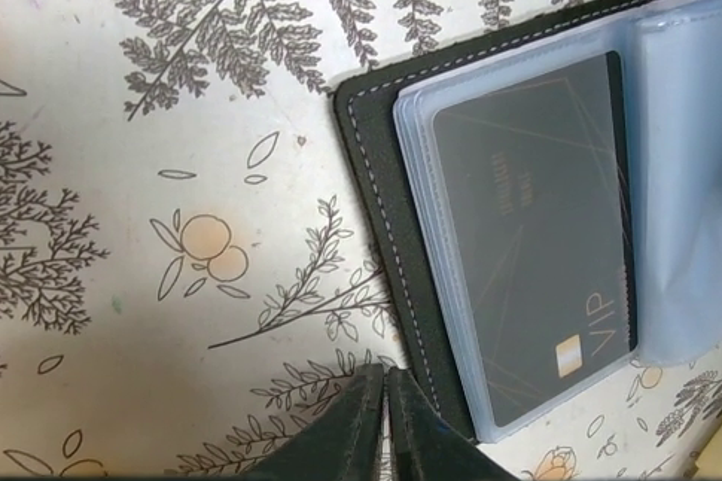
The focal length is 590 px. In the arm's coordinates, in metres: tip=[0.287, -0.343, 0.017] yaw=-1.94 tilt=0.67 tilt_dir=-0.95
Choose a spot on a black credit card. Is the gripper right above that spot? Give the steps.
Black credit card: at (532, 154)
Spot straight below the gripper: (383, 379)
Error right in the picture ≈ 0.036 m
Error up in the picture ≈ 0.056 m
Picture right, in the arm's axes = (cos(yaw), sin(yaw)) = (cos(-1.94), sin(-1.94)) = (-0.361, -0.933)
Picture up, in the arm's axes = (-sin(yaw), cos(yaw)) = (0.933, -0.361)
Move = error right · picture right + error up · picture up = 0.036 · (-0.361, -0.933) + 0.056 · (0.933, -0.361) = (0.039, -0.054) m
Target = tip + move = (0.287, -0.343) + (0.039, -0.054) = (0.326, -0.397) m
Distance to move = √(0.039² + (-0.054)²) = 0.067 m
Lined up (within 0.02 m)? 0.067 ≥ 0.02, so no
